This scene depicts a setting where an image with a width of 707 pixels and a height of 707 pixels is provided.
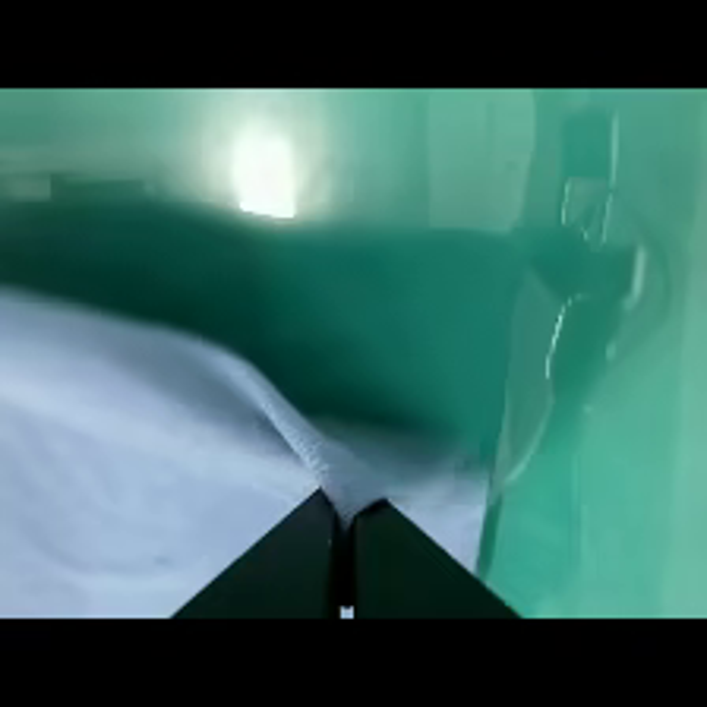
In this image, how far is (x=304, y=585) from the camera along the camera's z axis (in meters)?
0.115

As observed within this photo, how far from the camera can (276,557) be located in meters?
0.125

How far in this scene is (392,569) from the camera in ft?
0.398

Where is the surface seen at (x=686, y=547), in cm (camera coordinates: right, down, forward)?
(15.9, 6.5, 30.4)

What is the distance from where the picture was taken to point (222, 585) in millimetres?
114

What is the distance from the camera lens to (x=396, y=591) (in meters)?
0.114

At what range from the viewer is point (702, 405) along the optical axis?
284mm

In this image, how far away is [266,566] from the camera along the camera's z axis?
4.76 inches

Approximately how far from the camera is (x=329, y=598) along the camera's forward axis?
0.133m

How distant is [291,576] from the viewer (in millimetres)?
117
